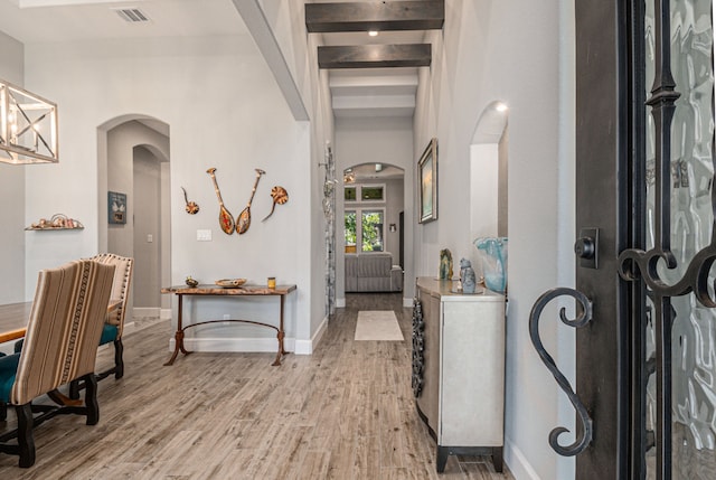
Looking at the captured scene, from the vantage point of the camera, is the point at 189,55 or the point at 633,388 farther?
the point at 189,55

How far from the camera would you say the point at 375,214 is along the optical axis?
505 inches

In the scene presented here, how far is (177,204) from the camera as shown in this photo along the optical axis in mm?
4105

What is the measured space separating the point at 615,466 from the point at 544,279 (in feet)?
3.49

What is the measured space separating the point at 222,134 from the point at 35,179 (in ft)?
6.93

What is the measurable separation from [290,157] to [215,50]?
139cm

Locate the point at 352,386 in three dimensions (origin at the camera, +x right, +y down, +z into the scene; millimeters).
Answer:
(-40, 1164, 3068)

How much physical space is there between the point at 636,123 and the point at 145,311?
653 centimetres

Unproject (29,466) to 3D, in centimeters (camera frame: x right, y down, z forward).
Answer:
(-167, 115, 196)

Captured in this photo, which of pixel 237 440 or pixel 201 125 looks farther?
pixel 201 125

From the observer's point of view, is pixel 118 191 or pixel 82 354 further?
pixel 118 191

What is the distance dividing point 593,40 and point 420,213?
499 cm

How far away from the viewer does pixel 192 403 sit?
2.77m

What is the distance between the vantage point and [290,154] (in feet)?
13.5

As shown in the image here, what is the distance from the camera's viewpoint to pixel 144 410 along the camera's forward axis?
2.66 metres

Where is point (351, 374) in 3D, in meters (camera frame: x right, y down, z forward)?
(-0.05, 1.17, 3.37)

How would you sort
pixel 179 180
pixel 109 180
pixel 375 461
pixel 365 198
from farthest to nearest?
pixel 365 198, pixel 109 180, pixel 179 180, pixel 375 461

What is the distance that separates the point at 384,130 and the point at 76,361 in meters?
5.60

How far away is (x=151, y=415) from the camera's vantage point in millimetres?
2568

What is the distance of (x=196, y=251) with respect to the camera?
13.5 feet

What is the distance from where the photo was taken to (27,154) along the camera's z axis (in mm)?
2654

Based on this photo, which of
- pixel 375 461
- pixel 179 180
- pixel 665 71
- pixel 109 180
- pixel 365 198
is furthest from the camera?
pixel 365 198

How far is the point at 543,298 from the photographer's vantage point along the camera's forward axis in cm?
66
